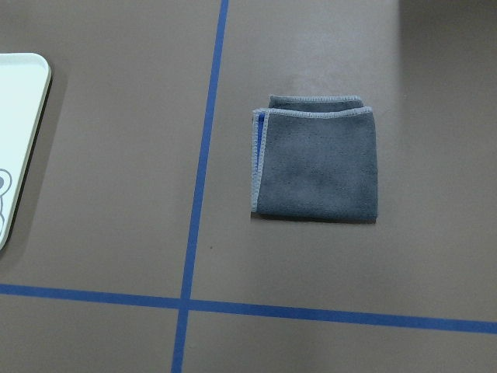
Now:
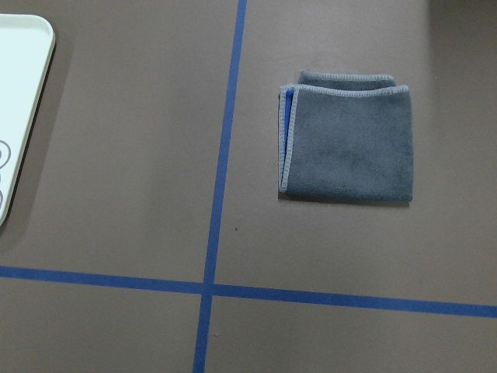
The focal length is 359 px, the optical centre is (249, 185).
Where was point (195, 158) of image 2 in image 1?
[174, 180]
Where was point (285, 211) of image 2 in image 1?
[257, 230]
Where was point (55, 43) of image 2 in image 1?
[51, 77]
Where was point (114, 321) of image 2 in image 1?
[100, 333]
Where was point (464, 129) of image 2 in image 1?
[431, 146]
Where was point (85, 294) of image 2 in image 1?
[75, 309]
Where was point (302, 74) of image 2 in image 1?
[272, 98]
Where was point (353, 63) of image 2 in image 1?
[324, 85]
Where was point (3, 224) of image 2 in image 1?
[4, 245]
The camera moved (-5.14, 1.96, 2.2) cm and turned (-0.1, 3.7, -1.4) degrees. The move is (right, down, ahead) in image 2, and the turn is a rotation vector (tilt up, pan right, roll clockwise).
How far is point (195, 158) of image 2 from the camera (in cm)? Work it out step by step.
Same point in image 1: (174, 180)
Lens distortion: small
With the camera's turn undone = (174, 180) rotated by (0.1, -3.7, 1.4) degrees = (150, 177)
Disparity in x = 150 − 195 = -45 px
Pixels from centre = 150 − 249 = -99 px
Depth = (focal length × move right − pixels from centre × move ahead) ÷ disparity = (359 × (-5.14) − (-99) × 2.2) ÷ (-45) = (-1845.26 − (-217.8)) ÷ (-45) = -1627.46 ÷ (-45) = 36.2 cm
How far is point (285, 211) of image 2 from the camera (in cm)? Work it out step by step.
Same point in image 1: (257, 230)
Lens distortion: small
With the camera's turn undone = (257, 230) rotated by (0.1, -3.7, 1.4) degrees = (233, 229)
Disparity in x = 233 − 285 = -52 px
Pixels from centre = 233 − 249 = -16 px
Depth = (focal length × move right − pixels from centre × move ahead) ÷ disparity = (359 × (-5.14) − (-16) × 2.2) ÷ (-52) = (-1845.26 − (-35.2)) ÷ (-52) = -1810.06 ÷ (-52) = 34.8 cm
